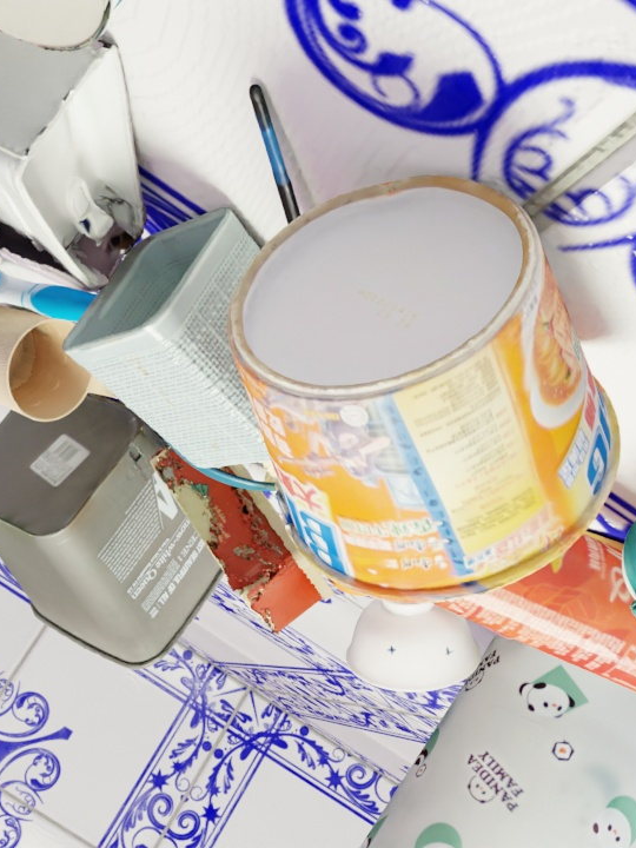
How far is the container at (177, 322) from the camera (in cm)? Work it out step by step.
Opposite edges: (218, 209), (218, 468)
Actual size ≈ 14.0 cm
Apparent size = 468 - 209 = 259 px
Focal length ≈ 1080 px
Depth = focal length · actual size / apparent size = 1080 · 14.0 / 259 = 58.4 cm
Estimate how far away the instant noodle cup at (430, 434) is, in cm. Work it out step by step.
Opposite edges: (349, 192), (491, 587)
Actual size ≈ 17.0 cm
Apparent size = √((491 - 349)² + (587 - 192)²) = 420 px
Depth = focal length · actual size / apparent size = 1080 · 17.0 / 420 = 43.7 cm
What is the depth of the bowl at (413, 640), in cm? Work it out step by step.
Opposite edges: (346, 651), (482, 651)
Actual size ≈ 11.9 cm
Apparent size = 482 - 346 = 136 px
Depth = focal length · actual size / apparent size = 1080 · 11.9 / 136 = 94.5 cm
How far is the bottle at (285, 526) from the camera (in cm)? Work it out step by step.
Opposite edges: (245, 464), (331, 599)
Actual size ≈ 12.4 cm
Apparent size = √((331 - 245)² + (599 - 464)²) = 160 px
Depth = focal length · actual size / apparent size = 1080 · 12.4 / 160 = 83.7 cm
